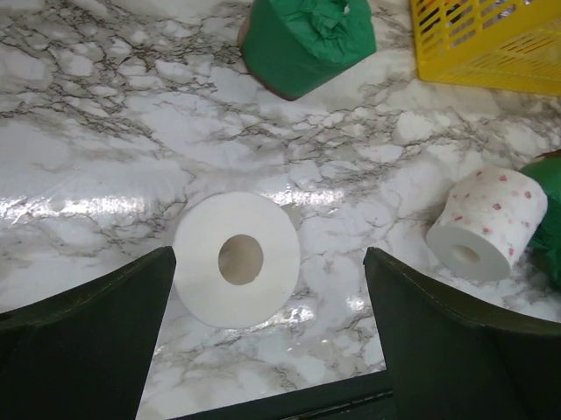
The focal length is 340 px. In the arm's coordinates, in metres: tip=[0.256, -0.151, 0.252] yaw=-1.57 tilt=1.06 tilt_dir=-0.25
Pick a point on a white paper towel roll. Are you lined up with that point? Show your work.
White paper towel roll: at (237, 245)
Spot straight below the gripper: (209, 258)
Error right in the picture ~ 0.023 m
Error up in the picture ~ 0.010 m
Picture right, in the arm's axes = (cos(yaw), sin(yaw)) = (cos(-1.57), sin(-1.57)) = (0.001, -1.000)
Picture up, in the arm's axes = (-sin(yaw), cos(yaw)) = (1.000, 0.001)
Move = error right * picture right + error up * picture up = 0.023 * (0.001, -1.000) + 0.010 * (1.000, 0.001) = (0.010, -0.023) m
Target = tip + move = (0.256, -0.151) + (0.010, -0.023) = (0.266, -0.174) m
Distance to move = sqrt(0.010**2 + (-0.023)**2) = 0.025 m
Lined up (within 0.02 m)? 0.025 >= 0.02, so no
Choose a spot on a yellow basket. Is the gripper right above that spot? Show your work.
Yellow basket: at (497, 44)
Spot straight below the gripper: (209, 258)
Error right in the picture ~ 0.315 m
Error up in the picture ~ 0.241 m
Picture right, in the arm's axes = (cos(yaw), sin(yaw)) = (cos(-1.57), sin(-1.57)) = (0.001, -1.000)
Picture up, in the arm's axes = (-sin(yaw), cos(yaw)) = (1.000, 0.001)
Move = error right * picture right + error up * picture up = 0.315 * (0.001, -1.000) + 0.241 * (1.000, 0.001) = (0.241, -0.315) m
Target = tip + move = (0.256, -0.151) + (0.241, -0.315) = (0.497, -0.466) m
Distance to move = sqrt(0.241**2 + (-0.315)**2) = 0.397 m
Lined up (within 0.02 m)? 0.397 >= 0.02, so no
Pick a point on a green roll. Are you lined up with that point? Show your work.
Green roll: at (301, 43)
Spot straight below the gripper: (209, 258)
Error right in the picture ~ 0.078 m
Error up in the picture ~ 0.195 m
Picture right, in the arm's axes = (cos(yaw), sin(yaw)) = (cos(-1.57), sin(-1.57)) = (0.001, -1.000)
Picture up, in the arm's axes = (-sin(yaw), cos(yaw)) = (1.000, 0.001)
Move = error right * picture right + error up * picture up = 0.078 * (0.001, -1.000) + 0.195 * (1.000, 0.001) = (0.195, -0.078) m
Target = tip + move = (0.256, -0.151) + (0.195, -0.078) = (0.451, -0.229) m
Distance to move = sqrt(0.195**2 + (-0.078)**2) = 0.210 m
Lined up (within 0.02 m)? 0.210 >= 0.02, so no
